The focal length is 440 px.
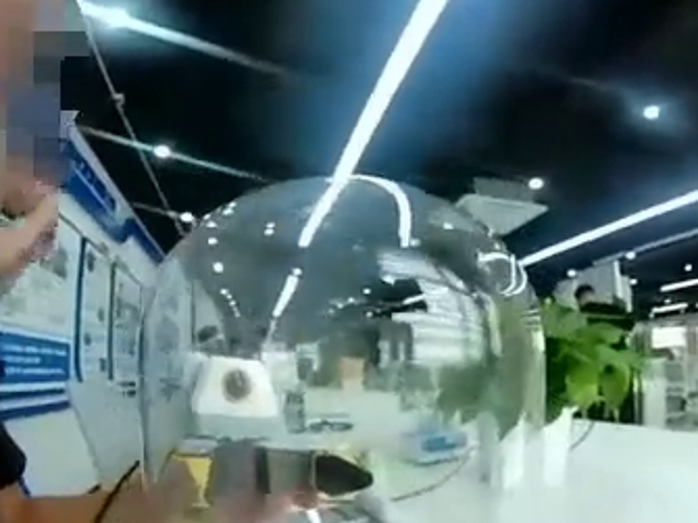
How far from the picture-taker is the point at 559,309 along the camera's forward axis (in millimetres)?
636

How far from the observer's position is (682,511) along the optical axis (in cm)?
38.1

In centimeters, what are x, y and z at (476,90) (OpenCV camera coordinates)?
(89.7, -125.7, 292.3)

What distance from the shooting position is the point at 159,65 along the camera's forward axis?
8.705ft

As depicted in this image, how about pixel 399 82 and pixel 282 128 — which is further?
pixel 282 128

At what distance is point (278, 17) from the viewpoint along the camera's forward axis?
2.354 m

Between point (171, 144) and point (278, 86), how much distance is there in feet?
4.057

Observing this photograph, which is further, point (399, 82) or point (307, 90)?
point (307, 90)

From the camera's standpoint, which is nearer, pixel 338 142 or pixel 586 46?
pixel 586 46

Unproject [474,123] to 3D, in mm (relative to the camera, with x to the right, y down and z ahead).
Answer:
(973, -1115, 3286)

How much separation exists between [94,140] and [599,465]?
11.936 ft

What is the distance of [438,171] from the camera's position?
3.981 m

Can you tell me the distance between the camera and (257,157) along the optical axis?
3.804m

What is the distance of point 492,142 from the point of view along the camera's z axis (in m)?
3.473

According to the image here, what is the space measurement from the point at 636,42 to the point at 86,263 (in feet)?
13.280

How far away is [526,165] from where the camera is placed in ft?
12.071

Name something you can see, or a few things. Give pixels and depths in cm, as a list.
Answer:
- potted plant [586,359]: 55.1 cm

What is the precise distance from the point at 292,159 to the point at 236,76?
1.098 meters
